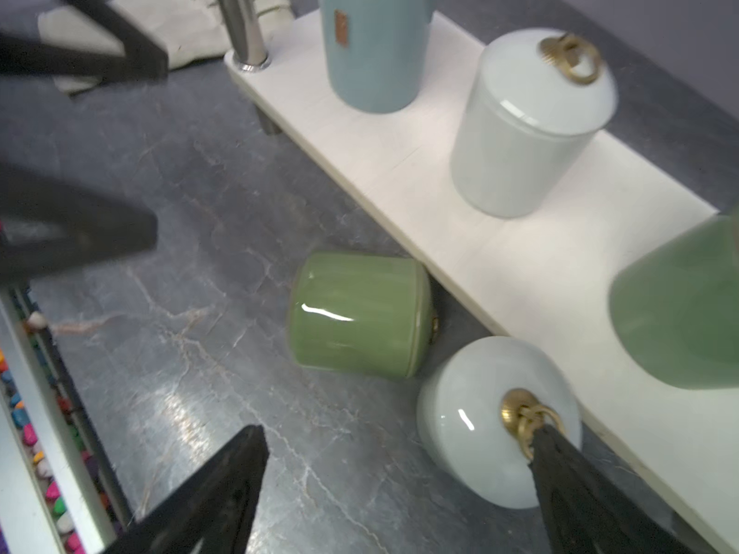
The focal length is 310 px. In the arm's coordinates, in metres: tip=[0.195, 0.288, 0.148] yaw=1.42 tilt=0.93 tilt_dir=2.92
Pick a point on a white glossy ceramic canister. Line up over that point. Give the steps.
White glossy ceramic canister: at (542, 102)
Where the gripper would land: (378, 440)
Offset right in the image ≈ 0.070 m
Offset up in the image ≈ 0.140 m
Image right, in the arm's axes = (cos(yaw), sin(yaw)) = (cos(1.42), sin(1.42)) = (0.150, 0.989)
Image up, in the arm's axes = (-sin(yaw), cos(yaw)) = (-0.989, 0.150)
Move = offset right × image right + offset up × image up = 0.070 × (0.150, 0.989) + 0.140 × (-0.989, 0.150) = (-0.128, 0.090) m
Target = tip + move = (0.195, 0.288) + (-0.128, 0.090) = (0.067, 0.378) m
Distance to move = √((-0.128)² + 0.090²) = 0.156 m
Lined up before the move (within 0.02 m)? 0.156 ≥ 0.02, so no
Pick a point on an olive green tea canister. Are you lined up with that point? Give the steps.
Olive green tea canister: at (360, 312)
Where the gripper would land: (378, 440)
Offset right in the image ≈ -0.015 m
Offset up in the image ≈ 0.058 m
Image right, in the arm's axes = (cos(yaw), sin(yaw)) = (cos(1.42), sin(1.42)) = (0.150, 0.989)
Image up, in the arm's axes = (-sin(yaw), cos(yaw)) = (-0.989, 0.150)
Move = offset right × image right + offset up × image up = -0.015 × (0.150, 0.989) + 0.058 × (-0.989, 0.150) = (-0.060, -0.006) m
Target = tip + move = (0.195, 0.288) + (-0.060, -0.006) = (0.135, 0.282) m
Distance to move = √((-0.060)² + (-0.006)²) = 0.060 m
Lined up (within 0.02 m)? 0.060 ≥ 0.02, so no
